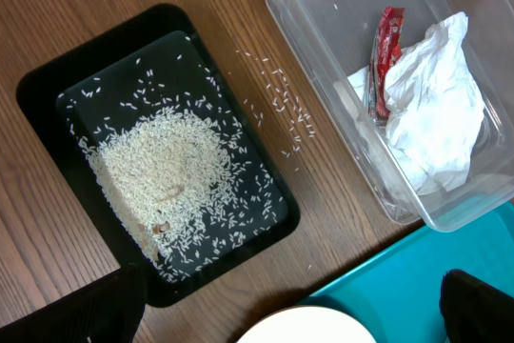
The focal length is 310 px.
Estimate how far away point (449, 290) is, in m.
0.091
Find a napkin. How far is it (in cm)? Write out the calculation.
Position in the image: (437, 113)
Opposite edges: (419, 42), (449, 190)
Size in pixels = √((449 − 419)² + (190 − 42)²) = 151 px
True size ≈ 16.5 cm
Depth = focal length × true size / size in pixels = 310 × 16.5 / 151 = 33.9 cm
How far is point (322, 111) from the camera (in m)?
0.364
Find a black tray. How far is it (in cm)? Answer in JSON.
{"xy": [37, 81], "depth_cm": 30.6}
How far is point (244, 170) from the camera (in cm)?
35.5
